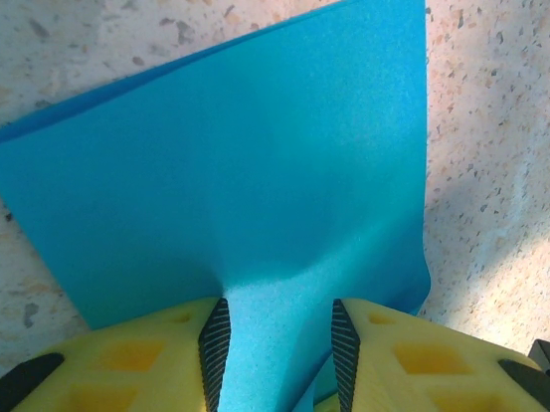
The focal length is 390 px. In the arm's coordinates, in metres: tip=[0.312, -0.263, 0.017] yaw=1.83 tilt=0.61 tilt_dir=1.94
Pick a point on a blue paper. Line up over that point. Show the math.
Blue paper: pixel (250, 172)
Where the gripper would land: (263, 298)
Error right in the picture: about -0.003 m
Error up in the picture: about 0.036 m
Picture right, in the arm's axes = (cos(yaw), sin(yaw)) = (cos(1.83), sin(1.83)) = (-0.256, 0.967)
Picture up, in the arm's axes = (-sin(yaw), cos(yaw)) = (-0.967, -0.256)
Move = error right * picture right + error up * picture up = -0.003 * (-0.256, 0.967) + 0.036 * (-0.967, -0.256) = (-0.034, -0.012) m
New position = tip + move = (0.312, -0.263) + (-0.034, -0.012) = (0.278, -0.275) m
Distance to move = sqrt((-0.034)^2 + (-0.012)^2) = 0.036 m
Lined up to begin with (within 0.02 m)? 0.036 >= 0.02, so no
